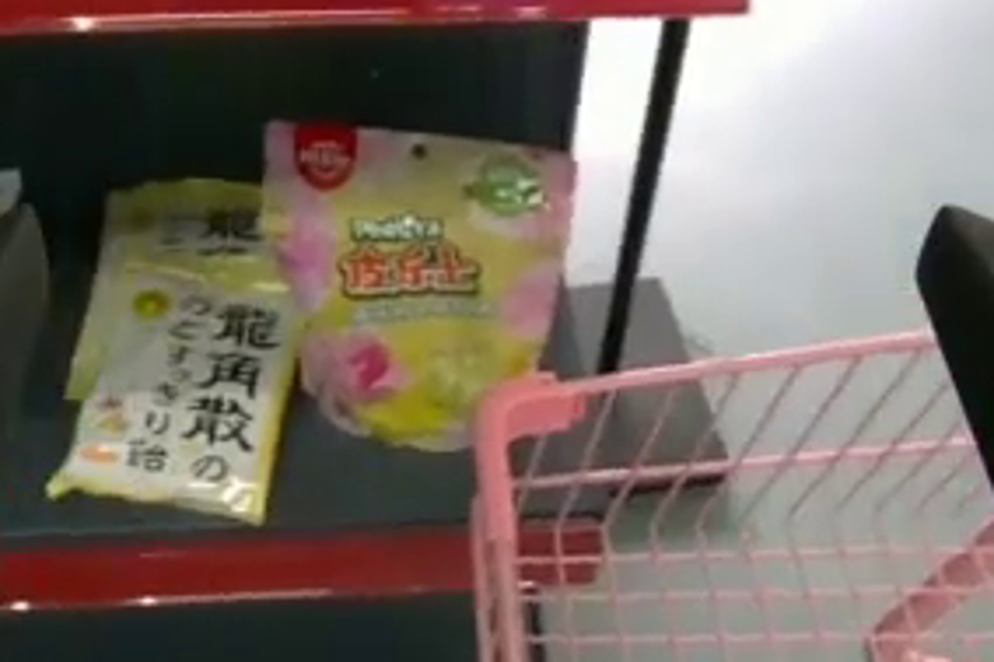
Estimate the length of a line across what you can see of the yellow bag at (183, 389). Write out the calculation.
Real size ≈ 11.8 cm
Edges: (100, 378), (284, 403)
Apparent size = sqrt((284 - 100)^2 + (403 - 378)^2) = 186 px
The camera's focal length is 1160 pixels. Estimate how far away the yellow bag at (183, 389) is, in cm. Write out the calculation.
Depth = focal length * real size / apparent size = 1160 * 11.8 / 186 = 73.6 cm
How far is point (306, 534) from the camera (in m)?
0.692
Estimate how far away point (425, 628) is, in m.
1.047
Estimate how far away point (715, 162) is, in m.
1.679
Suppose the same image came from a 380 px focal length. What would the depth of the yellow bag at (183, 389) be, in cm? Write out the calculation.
Depth = focal length * real size / apparent size = 380 * 11.8 / 186 = 24.1 cm
